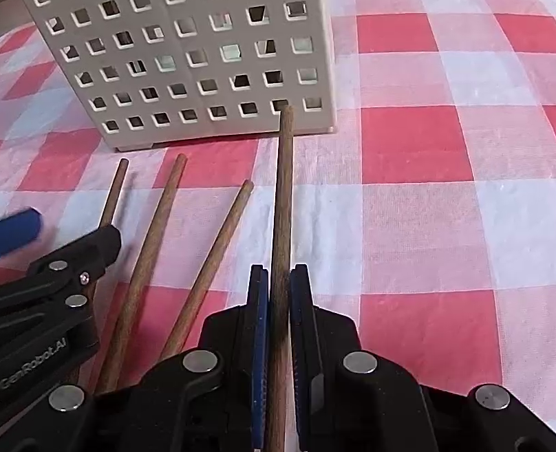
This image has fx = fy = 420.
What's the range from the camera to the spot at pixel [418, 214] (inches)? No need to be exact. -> 7in
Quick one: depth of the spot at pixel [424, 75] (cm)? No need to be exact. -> 24cm
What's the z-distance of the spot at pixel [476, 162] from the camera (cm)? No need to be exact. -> 20cm
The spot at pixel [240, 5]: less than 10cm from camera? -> No
